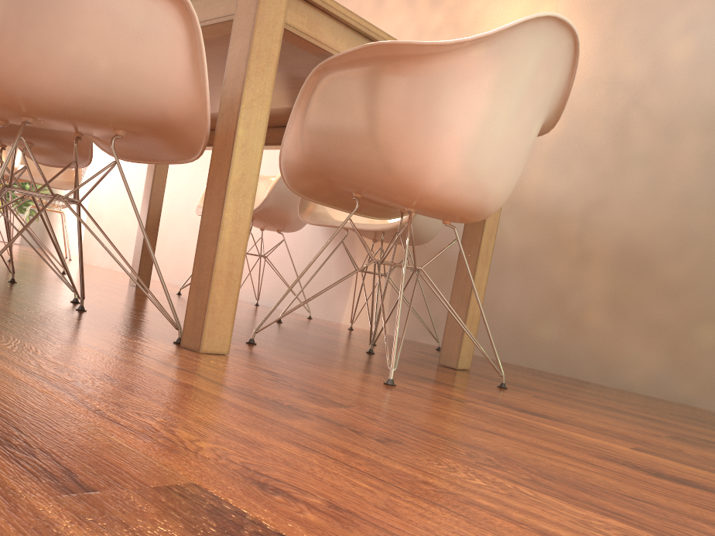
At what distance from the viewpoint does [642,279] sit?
99.8 inches

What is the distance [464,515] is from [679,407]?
1.86 meters

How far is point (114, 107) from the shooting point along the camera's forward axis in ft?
4.64

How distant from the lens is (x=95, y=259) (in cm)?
546

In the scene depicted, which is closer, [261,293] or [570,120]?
[570,120]

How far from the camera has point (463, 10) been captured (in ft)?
10.8

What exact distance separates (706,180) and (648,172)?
0.68 feet

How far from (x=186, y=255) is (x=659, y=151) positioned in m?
3.04

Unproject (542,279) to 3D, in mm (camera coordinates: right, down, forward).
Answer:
(757, 49, 2809)

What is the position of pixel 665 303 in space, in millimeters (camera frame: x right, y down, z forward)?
(1114, 129, 2464)

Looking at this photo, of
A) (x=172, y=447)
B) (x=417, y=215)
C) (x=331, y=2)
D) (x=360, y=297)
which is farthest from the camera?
(x=360, y=297)

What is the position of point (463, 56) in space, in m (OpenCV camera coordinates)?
(0.23, -0.45, 1.51)

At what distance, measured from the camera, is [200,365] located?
126cm

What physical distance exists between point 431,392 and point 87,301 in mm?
1246

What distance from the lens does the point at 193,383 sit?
3.48 ft

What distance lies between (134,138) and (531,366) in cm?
183

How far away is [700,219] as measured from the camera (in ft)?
7.98

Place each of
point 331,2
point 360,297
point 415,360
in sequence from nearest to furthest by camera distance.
point 331,2, point 415,360, point 360,297

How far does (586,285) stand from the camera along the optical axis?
2.67m

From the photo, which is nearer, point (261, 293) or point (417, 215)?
point (417, 215)

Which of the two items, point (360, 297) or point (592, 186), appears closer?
point (592, 186)

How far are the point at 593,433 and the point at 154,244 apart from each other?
8.96ft

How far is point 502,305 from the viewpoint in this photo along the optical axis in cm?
291
